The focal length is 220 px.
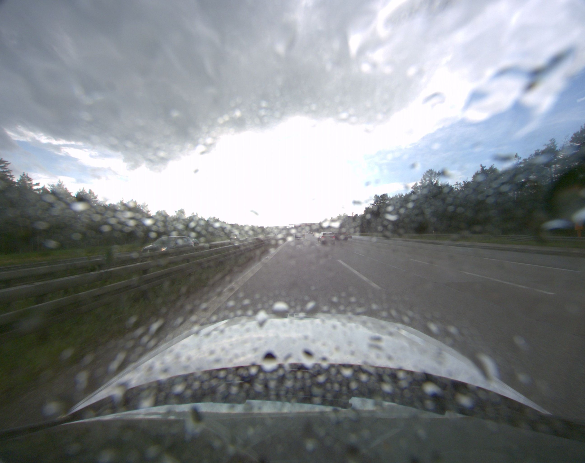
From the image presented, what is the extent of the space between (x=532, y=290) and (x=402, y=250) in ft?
35.3

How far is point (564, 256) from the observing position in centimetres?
1044

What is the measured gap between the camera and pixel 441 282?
236 inches

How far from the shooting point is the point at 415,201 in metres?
58.1

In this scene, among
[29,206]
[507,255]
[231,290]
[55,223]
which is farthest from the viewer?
[55,223]

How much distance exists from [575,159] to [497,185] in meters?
9.92

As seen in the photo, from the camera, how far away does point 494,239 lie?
22.9 m

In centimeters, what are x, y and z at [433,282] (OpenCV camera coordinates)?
(367, 139, 585)

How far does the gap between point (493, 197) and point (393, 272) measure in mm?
40623

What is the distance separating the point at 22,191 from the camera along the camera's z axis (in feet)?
127

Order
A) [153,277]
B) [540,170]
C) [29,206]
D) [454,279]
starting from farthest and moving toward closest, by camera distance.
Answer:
[29,206], [540,170], [454,279], [153,277]

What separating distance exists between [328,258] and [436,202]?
46968 millimetres

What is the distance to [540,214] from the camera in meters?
37.9

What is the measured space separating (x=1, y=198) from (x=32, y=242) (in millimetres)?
8783

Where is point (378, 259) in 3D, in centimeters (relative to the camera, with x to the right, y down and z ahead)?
(397, 141, 1056)

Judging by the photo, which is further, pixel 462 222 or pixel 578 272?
pixel 462 222

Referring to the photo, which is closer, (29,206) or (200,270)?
(200,270)

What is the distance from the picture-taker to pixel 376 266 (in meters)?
8.68

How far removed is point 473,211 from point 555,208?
73.8ft

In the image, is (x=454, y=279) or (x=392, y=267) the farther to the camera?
(x=392, y=267)

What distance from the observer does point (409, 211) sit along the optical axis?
193 feet

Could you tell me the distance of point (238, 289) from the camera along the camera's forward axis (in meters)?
5.70

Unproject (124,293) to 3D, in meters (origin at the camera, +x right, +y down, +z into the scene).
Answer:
(-3.20, 1.16, 4.07)
